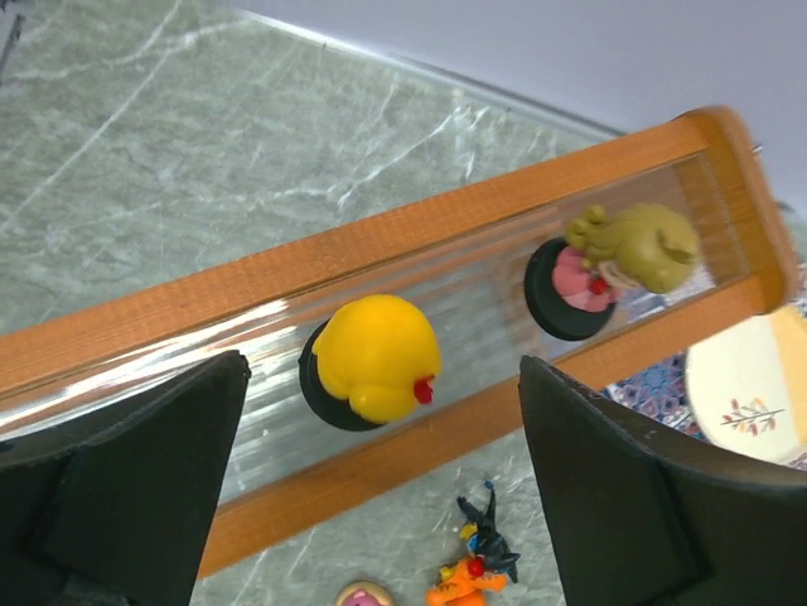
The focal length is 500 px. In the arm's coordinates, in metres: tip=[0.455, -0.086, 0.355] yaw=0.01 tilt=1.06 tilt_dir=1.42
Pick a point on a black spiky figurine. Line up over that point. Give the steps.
Black spiky figurine: at (486, 543)
Going straight down, the gripper lands at: (382, 364)
Error right in the picture ≈ 0.165 m
Error up in the picture ≈ -0.150 m
Picture right, in the arm's axes = (cos(yaw), sin(yaw)) = (cos(0.01), sin(0.01)) = (1.000, 0.010)
Picture up, in the arm's axes = (-sin(yaw), cos(yaw)) = (-0.010, 1.000)
Move = error right × picture right + error up × picture up = 0.165 × (1.000, 0.010) + (-0.150) × (-0.010, 1.000) = (0.167, -0.148) m
Target = tip + move = (0.455, -0.086) + (0.167, -0.148) = (0.622, -0.234) m
Distance to move = √(0.167² + (-0.148)²) = 0.223 m
Lined up before moving (within 0.02 m)? 0.223 ≥ 0.02, so no
